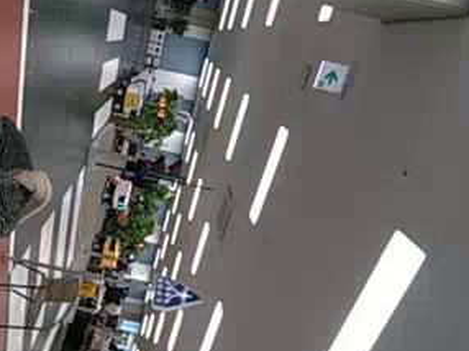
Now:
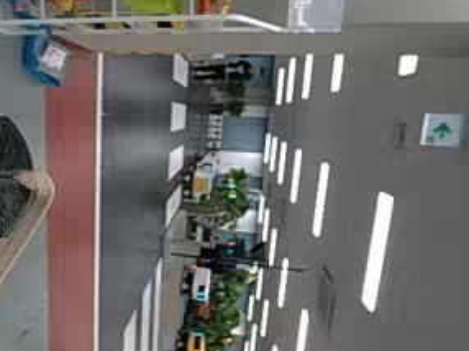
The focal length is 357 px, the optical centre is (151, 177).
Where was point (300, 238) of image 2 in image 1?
[215, 161]
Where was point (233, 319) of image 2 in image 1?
[148, 228]
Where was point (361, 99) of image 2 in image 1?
[286, 37]
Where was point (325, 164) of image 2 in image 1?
[246, 96]
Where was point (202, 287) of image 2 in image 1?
[122, 198]
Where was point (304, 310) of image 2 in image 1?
[206, 223]
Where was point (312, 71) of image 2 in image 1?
[254, 1]
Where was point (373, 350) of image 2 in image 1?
[248, 253]
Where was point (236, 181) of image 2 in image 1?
[168, 101]
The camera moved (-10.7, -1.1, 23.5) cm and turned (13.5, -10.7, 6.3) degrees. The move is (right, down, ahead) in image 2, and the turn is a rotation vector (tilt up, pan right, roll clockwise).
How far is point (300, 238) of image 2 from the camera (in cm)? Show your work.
In image 1: (215, 161)
Lens distortion: small
With the camera's turn undone = (215, 161) rotated by (-13.5, 10.7, -6.3) degrees = (291, 236)
Parallax in x = 291 − 300 = -9 px, too small to triangulate
Estimated depth ≈ 740.3 cm
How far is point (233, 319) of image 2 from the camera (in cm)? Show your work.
In image 1: (148, 228)
Lens distortion: small
With the camera's turn undone = (148, 228) rotated by (-13.5, 10.7, -6.3) degrees = (229, 317)
Parallax in x = 229 − 233 = -4 px, too small to triangulate
Estimated depth ≈ 1087.5 cm
